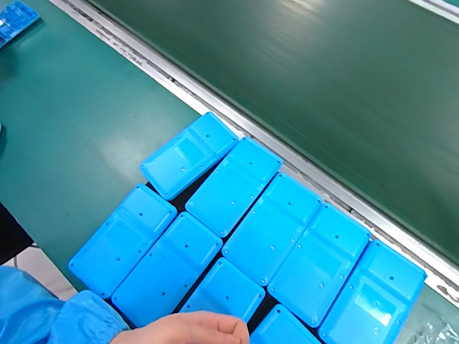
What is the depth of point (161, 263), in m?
0.329
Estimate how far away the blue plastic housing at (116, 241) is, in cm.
35.2
